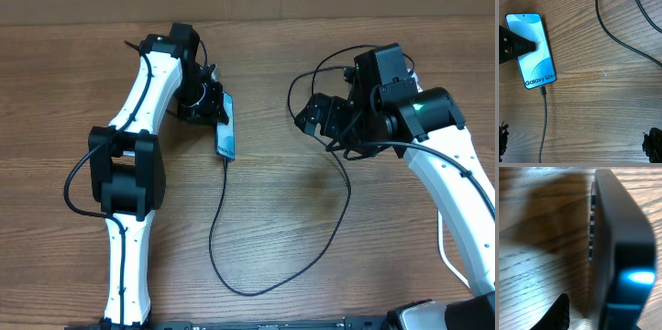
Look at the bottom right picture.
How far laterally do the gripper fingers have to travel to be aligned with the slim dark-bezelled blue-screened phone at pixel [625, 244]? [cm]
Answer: Looks like 1.2 centimetres to the right.
